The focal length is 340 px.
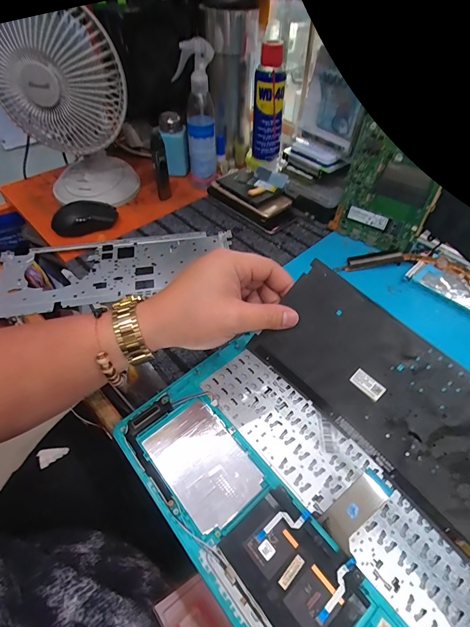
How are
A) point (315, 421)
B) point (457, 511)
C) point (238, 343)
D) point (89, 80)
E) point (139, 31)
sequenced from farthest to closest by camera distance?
point (139, 31), point (89, 80), point (238, 343), point (315, 421), point (457, 511)

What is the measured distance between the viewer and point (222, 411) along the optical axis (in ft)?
1.152

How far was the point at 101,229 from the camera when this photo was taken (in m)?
0.567

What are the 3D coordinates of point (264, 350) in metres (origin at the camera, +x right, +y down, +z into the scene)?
(0.029, 0.036, 0.330)

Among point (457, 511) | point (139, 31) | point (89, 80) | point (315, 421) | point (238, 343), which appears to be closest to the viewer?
point (457, 511)

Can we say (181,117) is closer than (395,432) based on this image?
No

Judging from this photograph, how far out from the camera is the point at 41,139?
0.586m

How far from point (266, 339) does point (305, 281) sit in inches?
2.63

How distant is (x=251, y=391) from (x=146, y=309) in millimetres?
151

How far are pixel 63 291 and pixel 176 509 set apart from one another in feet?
1.082

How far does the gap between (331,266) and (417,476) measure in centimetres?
30.0

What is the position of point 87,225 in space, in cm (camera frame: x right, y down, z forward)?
(-24.2, -14.5, 55.3)

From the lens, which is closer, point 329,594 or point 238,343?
point 329,594

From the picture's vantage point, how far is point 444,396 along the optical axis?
273 millimetres

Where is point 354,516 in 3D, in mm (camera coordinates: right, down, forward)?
(97, 164, 273)

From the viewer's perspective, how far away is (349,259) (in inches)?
19.77

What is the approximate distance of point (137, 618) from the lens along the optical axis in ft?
0.891

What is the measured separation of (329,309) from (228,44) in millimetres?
515

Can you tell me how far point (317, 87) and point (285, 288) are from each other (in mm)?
385

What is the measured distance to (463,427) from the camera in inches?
10.37

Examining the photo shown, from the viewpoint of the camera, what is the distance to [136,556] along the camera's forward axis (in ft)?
1.172

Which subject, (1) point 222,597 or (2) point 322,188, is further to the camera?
(2) point 322,188

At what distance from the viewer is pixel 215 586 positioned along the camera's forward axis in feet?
0.868
